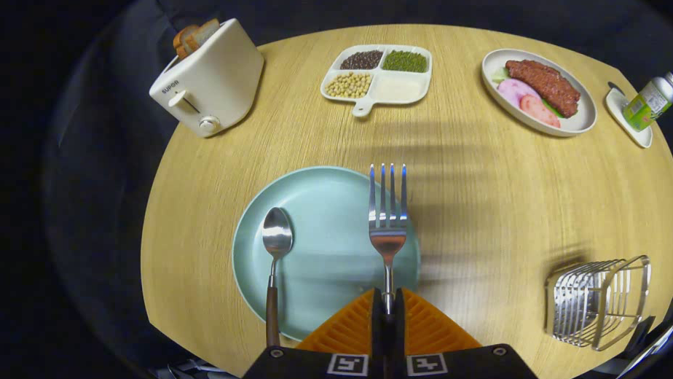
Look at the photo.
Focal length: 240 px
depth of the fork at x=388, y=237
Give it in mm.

153mm

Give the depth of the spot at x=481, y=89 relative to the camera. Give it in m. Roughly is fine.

0.28m

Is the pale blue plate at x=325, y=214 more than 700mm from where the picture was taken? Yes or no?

no

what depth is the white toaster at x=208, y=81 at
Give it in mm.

288mm

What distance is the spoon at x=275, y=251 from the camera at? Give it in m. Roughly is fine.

0.27m

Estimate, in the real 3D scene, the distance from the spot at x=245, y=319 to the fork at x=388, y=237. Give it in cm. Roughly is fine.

26cm

